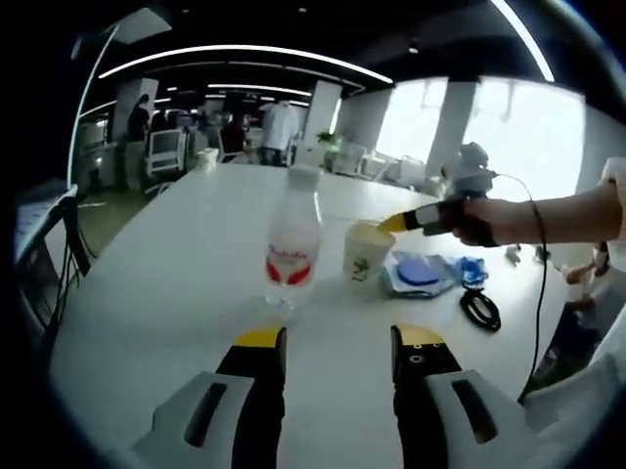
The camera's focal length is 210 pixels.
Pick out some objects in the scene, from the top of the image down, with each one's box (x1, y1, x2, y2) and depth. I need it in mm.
- white chair: [206, 126, 246, 162], 2041 mm
- green potted plant: [317, 131, 340, 171], 3287 mm
- white chair: [333, 143, 367, 176], 3217 mm
- white paper cup: [196, 149, 218, 172], 703 mm
- white chair: [361, 151, 391, 180], 3126 mm
- white chair: [396, 155, 425, 191], 2255 mm
- clear plastic bottle: [265, 165, 322, 310], 180 mm
- white paper cup: [343, 222, 395, 281], 266 mm
- blue wipes packet: [381, 251, 461, 299], 368 mm

